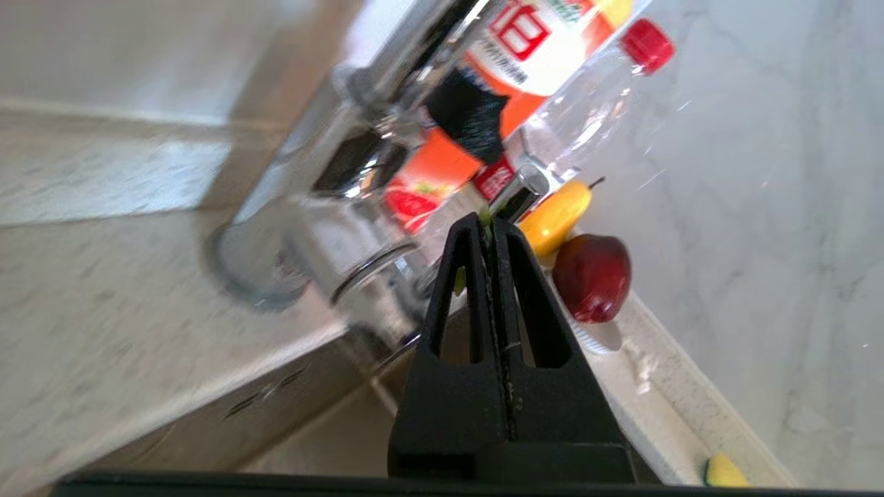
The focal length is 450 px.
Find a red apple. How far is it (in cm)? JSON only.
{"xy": [594, 266], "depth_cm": 43.3}
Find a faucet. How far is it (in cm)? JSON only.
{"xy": [311, 232], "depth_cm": 17.4}
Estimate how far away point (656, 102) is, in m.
0.451
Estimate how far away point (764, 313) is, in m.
0.445
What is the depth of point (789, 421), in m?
0.452
